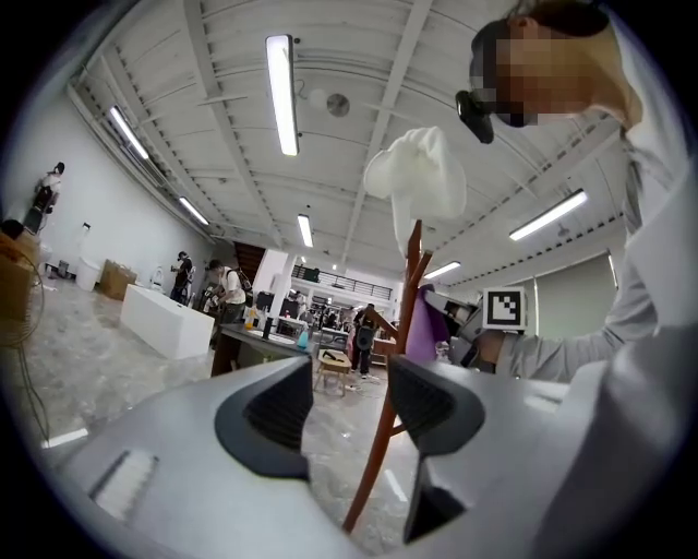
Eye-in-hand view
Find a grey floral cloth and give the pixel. no grey floral cloth visible
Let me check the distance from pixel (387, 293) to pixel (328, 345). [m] about 2.04 metres
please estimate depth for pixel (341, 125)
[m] about 1.33 metres
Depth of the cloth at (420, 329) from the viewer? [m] about 0.31 metres
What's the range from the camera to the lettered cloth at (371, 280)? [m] not in view
